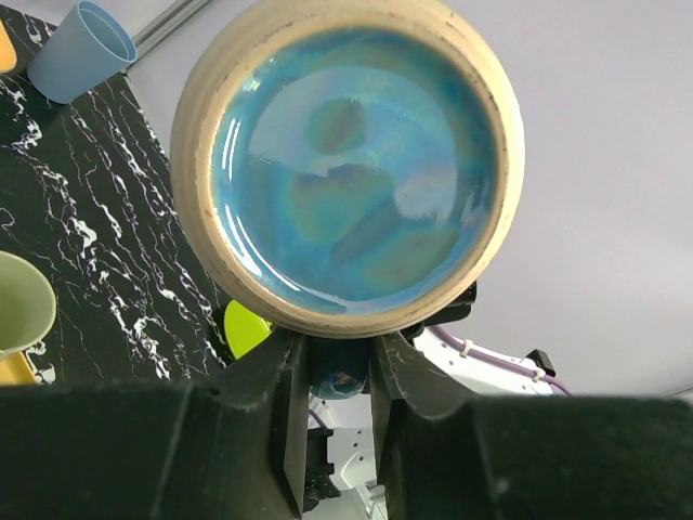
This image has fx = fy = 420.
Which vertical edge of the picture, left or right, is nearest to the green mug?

left

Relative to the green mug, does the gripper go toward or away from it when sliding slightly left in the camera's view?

toward

